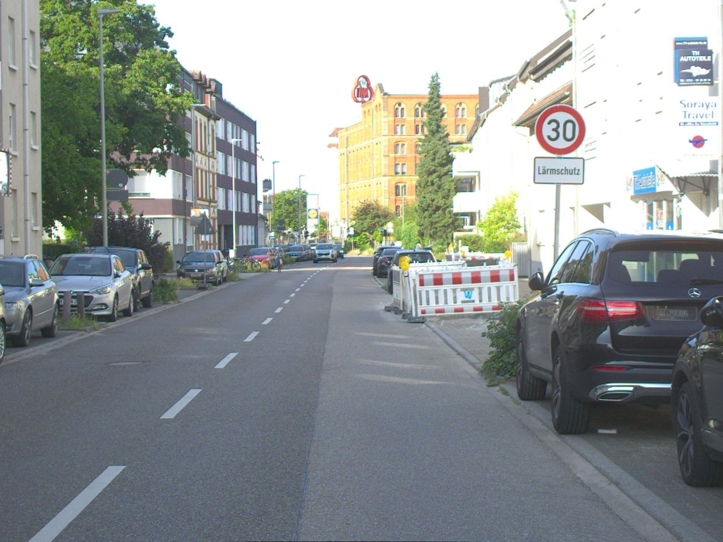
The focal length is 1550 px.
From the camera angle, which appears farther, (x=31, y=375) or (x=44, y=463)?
(x=31, y=375)

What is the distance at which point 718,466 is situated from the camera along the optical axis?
9463 millimetres

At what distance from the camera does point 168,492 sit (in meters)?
9.52

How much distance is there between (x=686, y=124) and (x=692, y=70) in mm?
5048

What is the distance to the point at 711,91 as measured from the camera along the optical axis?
98.7 ft

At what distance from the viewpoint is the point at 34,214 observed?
50831 mm

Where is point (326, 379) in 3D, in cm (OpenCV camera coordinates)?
(-40, 122, 1764)

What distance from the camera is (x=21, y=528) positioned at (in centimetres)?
839

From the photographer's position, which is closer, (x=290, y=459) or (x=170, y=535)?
(x=170, y=535)

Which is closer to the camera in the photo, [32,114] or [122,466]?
[122,466]

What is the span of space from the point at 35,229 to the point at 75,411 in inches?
1477

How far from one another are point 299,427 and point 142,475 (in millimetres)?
2830

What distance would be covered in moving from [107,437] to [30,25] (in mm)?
40647

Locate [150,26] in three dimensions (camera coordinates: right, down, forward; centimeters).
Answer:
(-1070, -1231, 7840)

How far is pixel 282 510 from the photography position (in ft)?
29.3

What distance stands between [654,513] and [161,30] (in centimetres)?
7125

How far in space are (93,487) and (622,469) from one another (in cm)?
353

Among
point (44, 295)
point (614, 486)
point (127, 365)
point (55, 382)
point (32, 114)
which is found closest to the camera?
point (614, 486)

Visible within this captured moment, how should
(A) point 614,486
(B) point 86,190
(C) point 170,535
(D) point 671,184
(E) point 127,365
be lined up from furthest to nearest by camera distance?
(B) point 86,190 > (D) point 671,184 > (E) point 127,365 > (A) point 614,486 > (C) point 170,535

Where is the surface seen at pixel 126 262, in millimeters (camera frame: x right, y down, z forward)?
(-5195, -196, 34119)

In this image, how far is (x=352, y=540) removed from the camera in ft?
26.4

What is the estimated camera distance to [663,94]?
122 ft

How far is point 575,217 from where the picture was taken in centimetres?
5391
